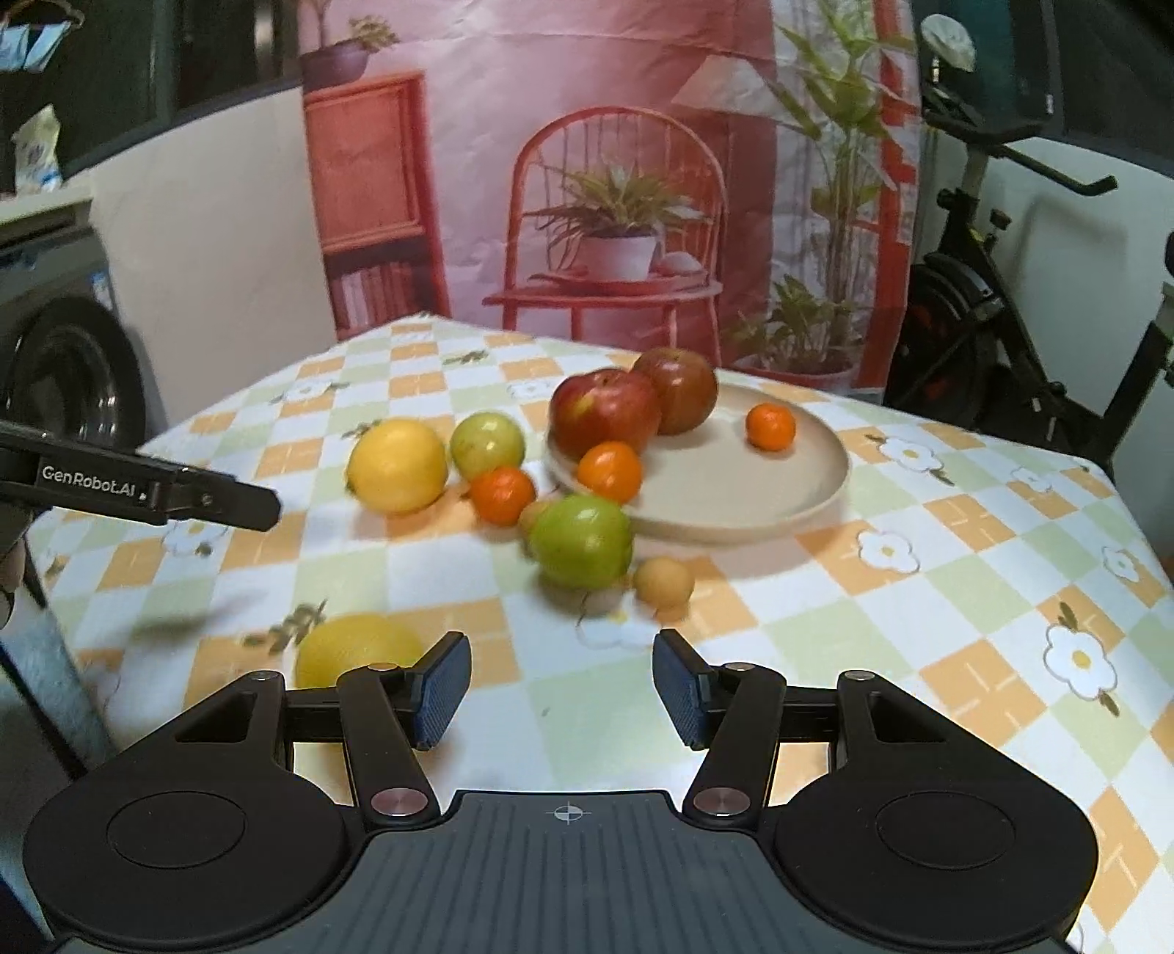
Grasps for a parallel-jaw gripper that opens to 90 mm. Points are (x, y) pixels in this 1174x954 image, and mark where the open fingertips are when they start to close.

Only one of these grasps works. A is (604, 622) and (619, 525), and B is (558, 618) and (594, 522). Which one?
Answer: B

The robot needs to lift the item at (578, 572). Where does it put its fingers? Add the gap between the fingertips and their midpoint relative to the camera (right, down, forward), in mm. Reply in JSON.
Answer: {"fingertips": [[514, 542], [659, 578]], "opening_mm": 76, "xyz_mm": [11, 23, 264]}

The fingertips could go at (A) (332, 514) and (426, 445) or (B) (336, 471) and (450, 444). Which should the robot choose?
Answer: A

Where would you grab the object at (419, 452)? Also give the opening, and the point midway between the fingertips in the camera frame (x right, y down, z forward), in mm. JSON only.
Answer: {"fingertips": [[338, 491], [459, 460]], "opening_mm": 75, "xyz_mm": [-96, -22, 315]}

